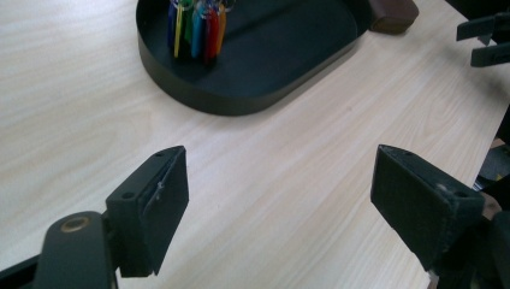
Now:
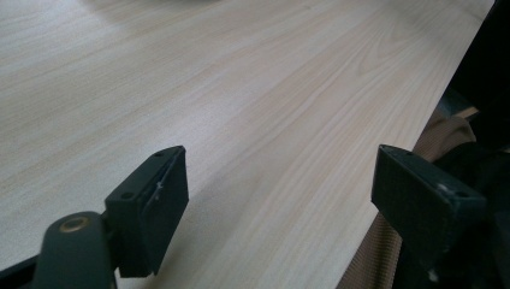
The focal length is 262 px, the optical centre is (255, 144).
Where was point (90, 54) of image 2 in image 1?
hidden
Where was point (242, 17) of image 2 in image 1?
[294, 128]
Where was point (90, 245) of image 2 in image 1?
on the gripper
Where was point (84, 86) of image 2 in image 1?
hidden
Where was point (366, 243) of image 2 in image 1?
out of view
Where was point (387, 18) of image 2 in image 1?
[420, 109]
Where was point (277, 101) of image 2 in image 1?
[324, 216]
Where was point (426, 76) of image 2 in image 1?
[455, 171]
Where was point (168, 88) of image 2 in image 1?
[239, 212]
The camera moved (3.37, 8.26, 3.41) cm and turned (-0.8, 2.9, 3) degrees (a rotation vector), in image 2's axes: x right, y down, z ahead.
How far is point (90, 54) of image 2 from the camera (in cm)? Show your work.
Match in image 1: hidden, so can't triangulate
Depth: about 15.3 cm
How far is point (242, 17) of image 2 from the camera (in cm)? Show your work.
Match in image 1: (294, 128)
Lens distortion: small
Corrected for the turn = (294, 128) rotated by (0.8, -2.9, -3) degrees = (280, 123)
Disparity in y = 123 - 17 = 106 px
Pixels from centre = 123 - 144 = -21 px
Depth = (focal length * move down - pixels from centre * move ahead) / disparity = (262 * 8.26 - (-21) * 3.41) / 106 = (2164.12 - (-71.61)) / 106 = 2235.73 / 106 = 21.1 cm
